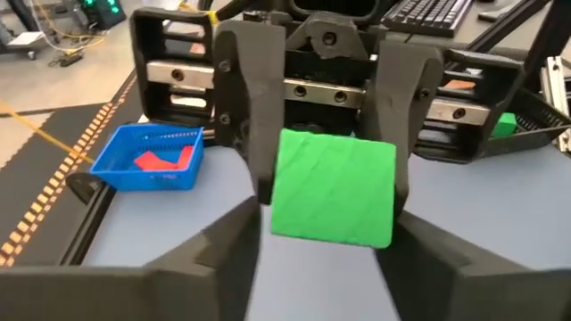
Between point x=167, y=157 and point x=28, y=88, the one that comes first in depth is point x=167, y=157.
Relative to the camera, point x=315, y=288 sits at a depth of three hundred twenty-seven millimetres.
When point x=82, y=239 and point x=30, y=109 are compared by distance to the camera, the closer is point x=82, y=239.
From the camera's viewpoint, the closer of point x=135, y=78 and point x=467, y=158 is point x=467, y=158.
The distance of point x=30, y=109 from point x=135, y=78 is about eight hundred sixty-four millimetres.
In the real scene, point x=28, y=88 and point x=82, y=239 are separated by three thousand two hundred seventy-eight millimetres, point to point.
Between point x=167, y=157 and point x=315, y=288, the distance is three hundred thirty-six millimetres.
